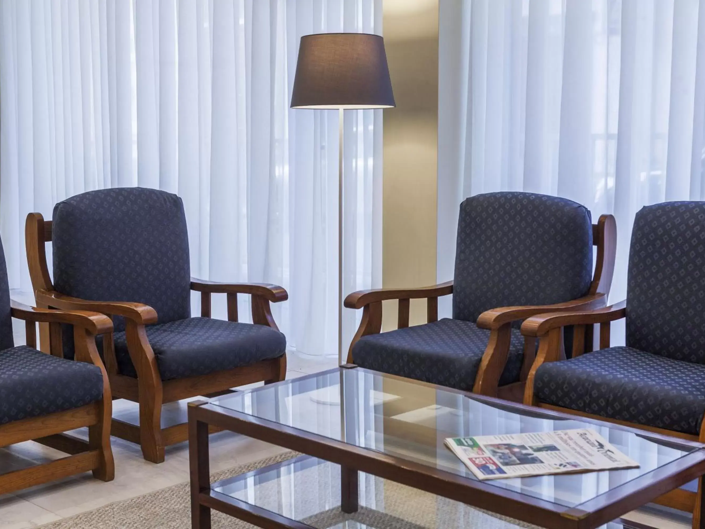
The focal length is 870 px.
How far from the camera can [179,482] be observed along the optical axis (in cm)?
290

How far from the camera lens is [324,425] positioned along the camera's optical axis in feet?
7.19

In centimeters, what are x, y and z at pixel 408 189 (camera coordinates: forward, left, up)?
(404, -26, 35)

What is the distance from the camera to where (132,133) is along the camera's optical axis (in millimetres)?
5427

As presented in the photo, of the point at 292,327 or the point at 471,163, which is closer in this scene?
the point at 471,163

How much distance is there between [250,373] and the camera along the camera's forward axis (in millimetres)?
3369

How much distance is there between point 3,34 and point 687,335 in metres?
5.52

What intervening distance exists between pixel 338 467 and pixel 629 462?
35.2 inches

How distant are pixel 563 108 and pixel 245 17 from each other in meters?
1.94

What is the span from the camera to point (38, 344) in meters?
4.98

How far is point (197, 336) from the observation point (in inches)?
128

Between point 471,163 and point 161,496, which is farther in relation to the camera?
point 471,163

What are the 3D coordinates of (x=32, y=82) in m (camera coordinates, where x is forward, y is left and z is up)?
(6.22, 2.29, 1.30)

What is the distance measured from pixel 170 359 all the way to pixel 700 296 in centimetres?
180

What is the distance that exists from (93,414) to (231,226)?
2.14 meters

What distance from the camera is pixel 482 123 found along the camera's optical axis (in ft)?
12.8

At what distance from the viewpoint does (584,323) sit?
294 cm

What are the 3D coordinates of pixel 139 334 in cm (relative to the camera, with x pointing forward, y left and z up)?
(301, 74, -24)

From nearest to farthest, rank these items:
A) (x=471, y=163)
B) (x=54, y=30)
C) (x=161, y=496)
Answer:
1. (x=161, y=496)
2. (x=471, y=163)
3. (x=54, y=30)

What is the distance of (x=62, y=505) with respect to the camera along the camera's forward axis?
2711 mm

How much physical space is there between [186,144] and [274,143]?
61 centimetres

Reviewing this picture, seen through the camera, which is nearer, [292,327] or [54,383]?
[54,383]

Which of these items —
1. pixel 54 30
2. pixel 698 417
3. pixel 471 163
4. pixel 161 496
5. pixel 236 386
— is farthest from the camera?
pixel 54 30
